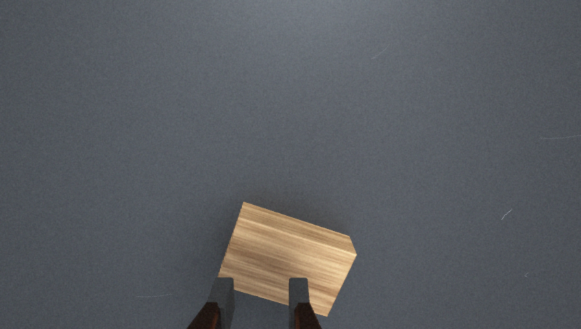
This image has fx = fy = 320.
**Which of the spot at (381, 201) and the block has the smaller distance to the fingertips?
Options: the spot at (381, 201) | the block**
the block

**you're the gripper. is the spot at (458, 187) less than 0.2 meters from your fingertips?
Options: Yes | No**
Yes

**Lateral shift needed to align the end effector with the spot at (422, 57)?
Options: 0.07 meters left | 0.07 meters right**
0.07 meters right

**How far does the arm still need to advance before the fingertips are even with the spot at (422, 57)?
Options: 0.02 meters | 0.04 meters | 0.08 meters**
0.04 meters

